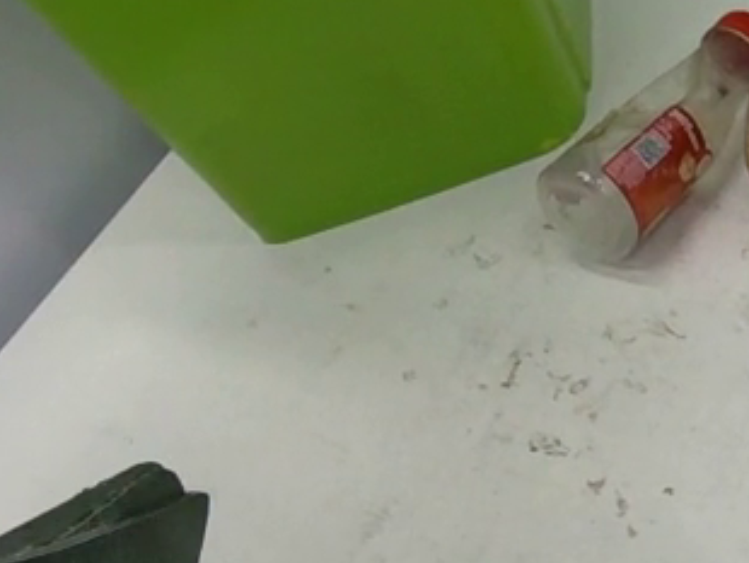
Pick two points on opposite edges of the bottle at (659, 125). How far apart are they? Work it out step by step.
True size ≈ 4.9 cm
Endpoints: (635, 97), (700, 172)
Apparent size = √((700 - 635)² + (172 - 97)²) = 99 px
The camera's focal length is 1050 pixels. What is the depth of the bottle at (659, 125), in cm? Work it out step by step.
Depth = focal length × true size / apparent size = 1050 × 4.9 / 99 = 52.0 cm
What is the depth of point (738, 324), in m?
0.46
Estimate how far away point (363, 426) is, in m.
0.53
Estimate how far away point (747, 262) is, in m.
0.48
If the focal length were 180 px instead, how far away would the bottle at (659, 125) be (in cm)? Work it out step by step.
Depth = focal length × true size / apparent size = 180 × 4.9 / 99 = 8.9 cm
